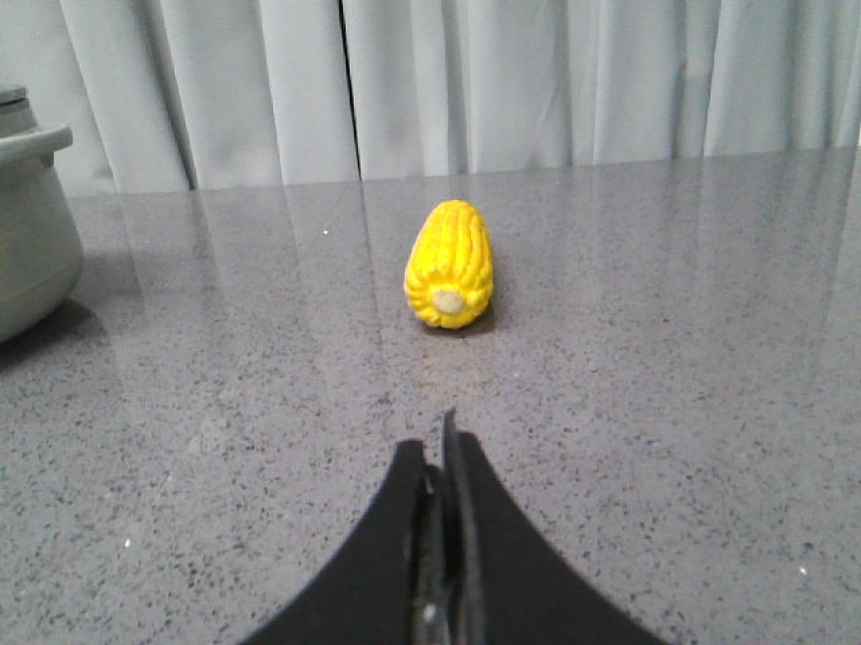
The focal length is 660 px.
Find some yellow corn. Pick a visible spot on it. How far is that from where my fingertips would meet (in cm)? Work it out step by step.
Where the fingertips would meet: at (443, 488), depth ≈ 11.7 cm
Yellow corn: at (450, 268), depth ≈ 36.0 cm
Ahead = object depth - fingertip depth = 36.0 - 11.7 = 24.3 cm
Right of the fingertips ≈ 1.0 cm
Down from the fingertips ≈ -5.3 cm
Straight-line distance = sqrt(ahead^2 + right^2 + down^2) = sqrt(24.3^2 + 1.0^2 + (-5.3)^2) = 24.9 cm
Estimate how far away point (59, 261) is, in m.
0.41
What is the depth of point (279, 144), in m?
0.75
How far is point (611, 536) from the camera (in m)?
0.23
